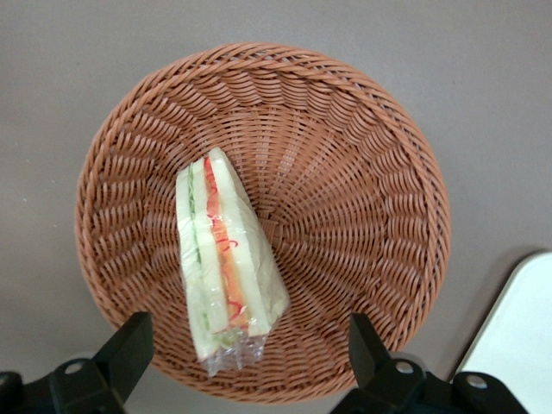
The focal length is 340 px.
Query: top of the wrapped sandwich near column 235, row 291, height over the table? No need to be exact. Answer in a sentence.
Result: Its top is 0.13 m up.
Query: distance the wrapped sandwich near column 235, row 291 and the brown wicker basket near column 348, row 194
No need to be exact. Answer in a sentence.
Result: That's roughly 0.13 m.
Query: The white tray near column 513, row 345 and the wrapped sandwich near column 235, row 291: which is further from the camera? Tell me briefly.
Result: Looks like the white tray.
